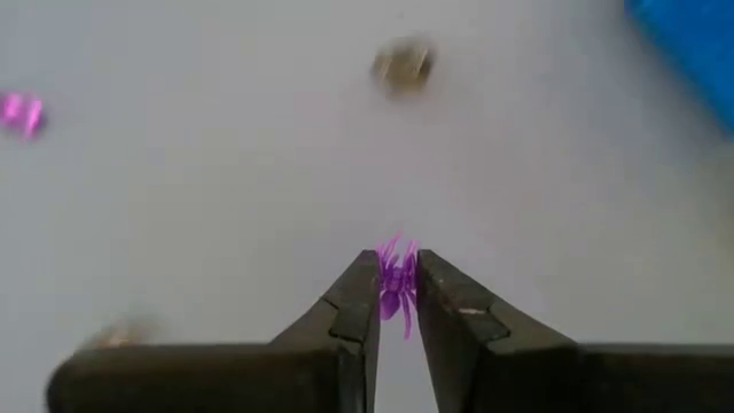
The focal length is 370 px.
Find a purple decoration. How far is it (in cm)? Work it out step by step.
Position in the image: (21, 108)
Edges: (22, 95), (22, 134)
Span in pixels = 134 - 95 = 39 px
Real span ≈ 1.7 cm
Depth = focal length · real span / span in pixels = 370 · 1.7 / 39 = 16.1 cm
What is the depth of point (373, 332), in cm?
6.8
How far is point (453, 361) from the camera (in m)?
0.079
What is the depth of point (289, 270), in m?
0.162
